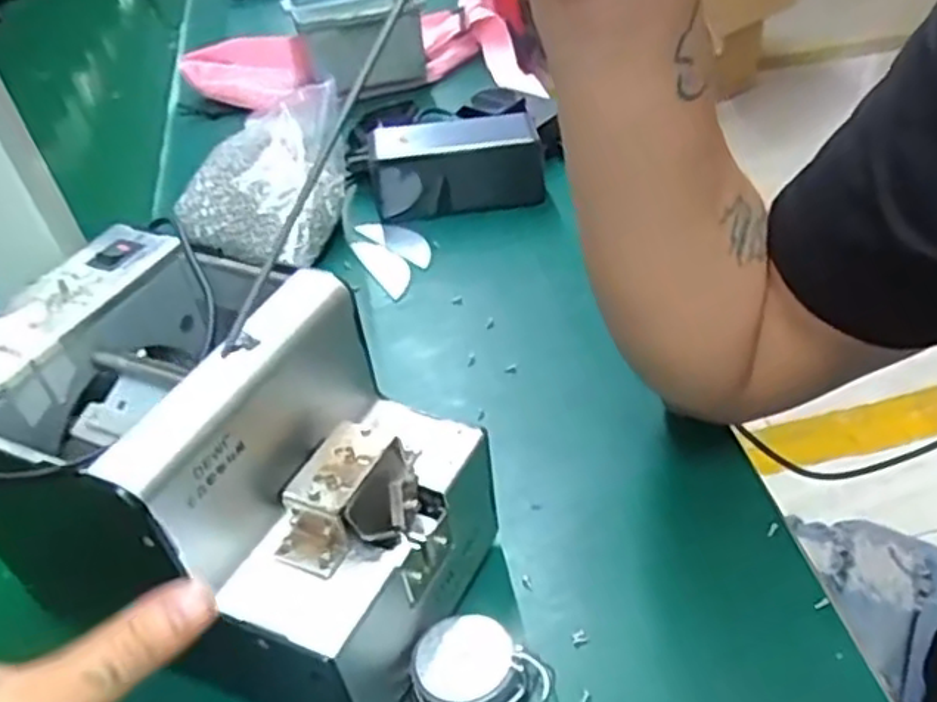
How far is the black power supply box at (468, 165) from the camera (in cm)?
62.6
